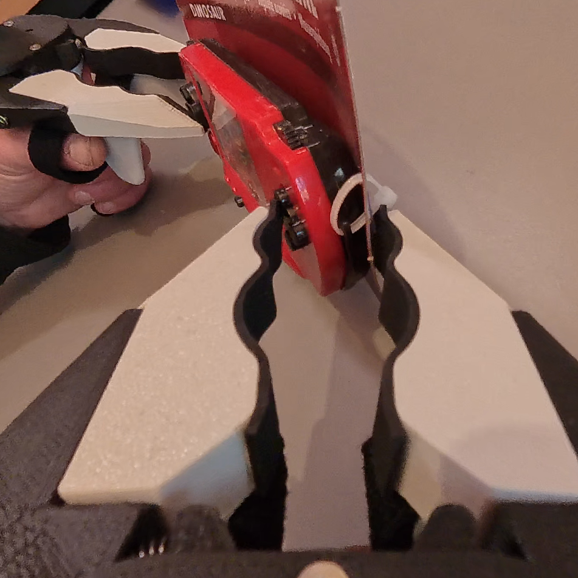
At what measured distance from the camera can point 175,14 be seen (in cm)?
52.9

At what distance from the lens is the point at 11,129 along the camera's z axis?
0.931ft

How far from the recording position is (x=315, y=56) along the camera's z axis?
13.6 cm

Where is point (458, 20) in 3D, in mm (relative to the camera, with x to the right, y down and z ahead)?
(98, -153, 257)

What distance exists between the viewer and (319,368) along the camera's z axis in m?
0.204

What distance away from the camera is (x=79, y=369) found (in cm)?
8.4

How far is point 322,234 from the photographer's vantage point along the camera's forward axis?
14.1 centimetres

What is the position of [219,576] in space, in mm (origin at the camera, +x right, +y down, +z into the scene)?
(-6, 29, 54)

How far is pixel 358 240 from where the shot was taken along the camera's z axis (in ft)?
0.465

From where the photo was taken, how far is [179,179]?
1.143 feet

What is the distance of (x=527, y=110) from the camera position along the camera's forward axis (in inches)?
7.92

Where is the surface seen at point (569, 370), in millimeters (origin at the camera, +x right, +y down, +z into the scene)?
(47, 13, 78)
